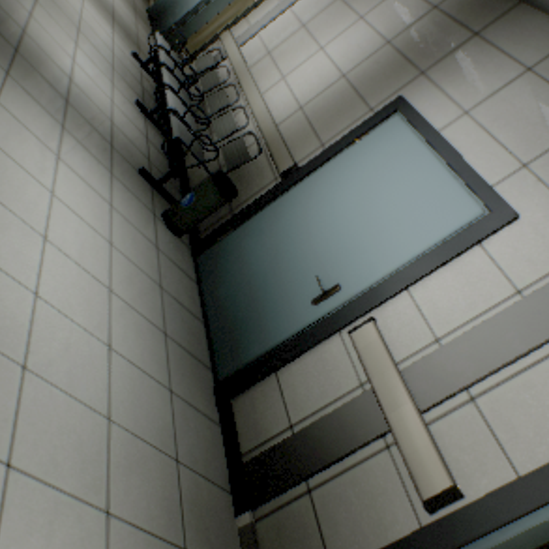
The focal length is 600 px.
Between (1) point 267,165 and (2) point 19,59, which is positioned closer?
(2) point 19,59

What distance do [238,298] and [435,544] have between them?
2.37 m

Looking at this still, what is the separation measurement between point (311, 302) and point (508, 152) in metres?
1.56

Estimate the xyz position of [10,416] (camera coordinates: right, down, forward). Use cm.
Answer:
(-102, 55, 229)

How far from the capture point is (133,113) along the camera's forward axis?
636 cm

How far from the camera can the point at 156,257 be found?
4536 millimetres

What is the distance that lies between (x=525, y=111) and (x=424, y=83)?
1.08 meters

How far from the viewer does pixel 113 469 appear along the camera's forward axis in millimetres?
2628

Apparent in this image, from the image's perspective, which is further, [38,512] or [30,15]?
[30,15]

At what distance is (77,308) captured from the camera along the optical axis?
3165 mm

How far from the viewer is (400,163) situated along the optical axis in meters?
4.38

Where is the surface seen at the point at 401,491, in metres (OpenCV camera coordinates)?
(0.61, 1.05, 2.85)

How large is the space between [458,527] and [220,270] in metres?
2.85

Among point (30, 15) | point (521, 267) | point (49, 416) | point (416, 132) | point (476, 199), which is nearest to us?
point (49, 416)

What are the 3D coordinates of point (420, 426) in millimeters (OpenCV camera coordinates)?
(724, 758, 2957)

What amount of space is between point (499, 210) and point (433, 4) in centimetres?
286

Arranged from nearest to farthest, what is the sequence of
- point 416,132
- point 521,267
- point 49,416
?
point 49,416, point 521,267, point 416,132

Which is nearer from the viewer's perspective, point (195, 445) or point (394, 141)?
point (195, 445)

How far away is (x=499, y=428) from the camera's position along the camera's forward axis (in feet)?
9.11

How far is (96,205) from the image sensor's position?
416 cm

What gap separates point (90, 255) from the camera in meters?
3.64

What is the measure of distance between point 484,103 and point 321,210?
53.4 inches

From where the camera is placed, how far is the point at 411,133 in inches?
178
